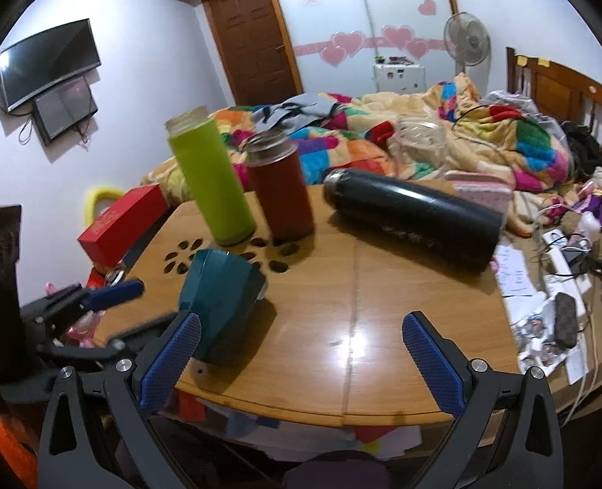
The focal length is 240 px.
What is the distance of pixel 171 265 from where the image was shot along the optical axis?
0.317m

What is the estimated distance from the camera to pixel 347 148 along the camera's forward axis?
1.783 feet

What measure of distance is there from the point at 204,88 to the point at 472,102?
245.2cm

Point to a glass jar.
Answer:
(420, 142)

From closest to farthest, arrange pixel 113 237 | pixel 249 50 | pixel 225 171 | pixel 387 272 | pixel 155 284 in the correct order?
pixel 387 272
pixel 225 171
pixel 155 284
pixel 113 237
pixel 249 50

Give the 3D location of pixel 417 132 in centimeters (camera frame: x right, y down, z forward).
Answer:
(13.1, -12.5, 22.8)

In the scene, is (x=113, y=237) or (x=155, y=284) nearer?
(x=155, y=284)

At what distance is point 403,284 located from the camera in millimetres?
214

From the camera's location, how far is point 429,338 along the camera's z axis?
0.281 ft

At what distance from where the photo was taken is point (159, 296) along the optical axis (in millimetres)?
270

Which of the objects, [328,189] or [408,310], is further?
[328,189]

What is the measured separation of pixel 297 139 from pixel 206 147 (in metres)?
0.436

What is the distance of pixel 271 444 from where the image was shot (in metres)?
0.257

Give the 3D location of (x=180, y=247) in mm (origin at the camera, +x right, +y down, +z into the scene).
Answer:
(-188, 4, 346)

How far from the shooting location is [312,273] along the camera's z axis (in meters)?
0.248

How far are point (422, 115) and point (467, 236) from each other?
2.563 feet

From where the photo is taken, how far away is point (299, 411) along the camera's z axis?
0.494 feet

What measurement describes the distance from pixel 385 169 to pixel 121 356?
1.875 feet
